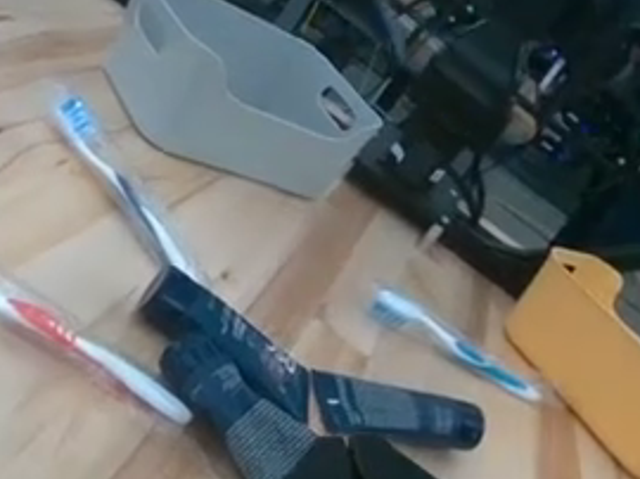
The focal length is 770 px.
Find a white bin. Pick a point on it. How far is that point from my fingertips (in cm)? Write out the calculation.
Where the fingertips would meet: pixel (353, 454), depth ≈ 11.0 cm
White bin: pixel (195, 77), depth ≈ 51.8 cm
Ahead = object depth - fingertip depth = 51.8 - 11.0 = 40.8 cm
Right of the fingertips ≈ -6.9 cm
Down from the fingertips ≈ -18.3 cm
Total distance = sqrt(ahead^2 + right^2 + down^2) = sqrt(40.8^2 + (-6.9)^2 + (-18.3)^2) = 45.2 cm
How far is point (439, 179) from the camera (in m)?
0.78
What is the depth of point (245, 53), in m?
0.65
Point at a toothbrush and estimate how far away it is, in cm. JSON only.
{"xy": [397, 309], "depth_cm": 54.7}
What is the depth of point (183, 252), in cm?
45.5
